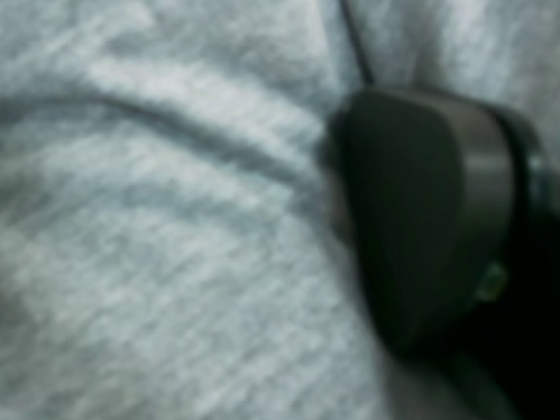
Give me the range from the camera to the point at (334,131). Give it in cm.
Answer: Depth: 9.7 centimeters.
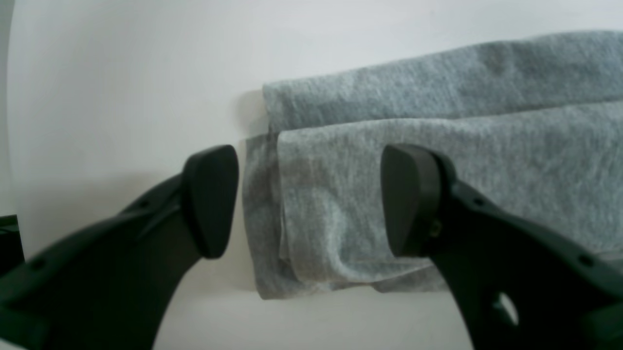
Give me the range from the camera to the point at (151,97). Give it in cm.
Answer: Depth: 25.0 centimeters.
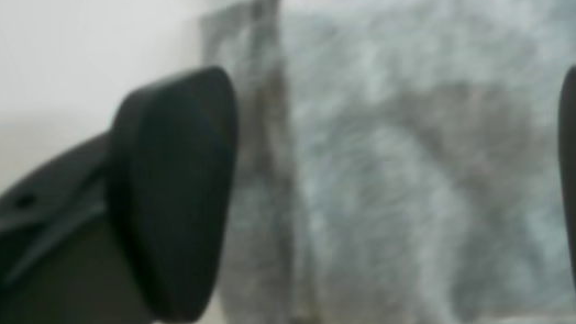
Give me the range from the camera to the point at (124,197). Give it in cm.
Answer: Depth: 8.5 centimeters.
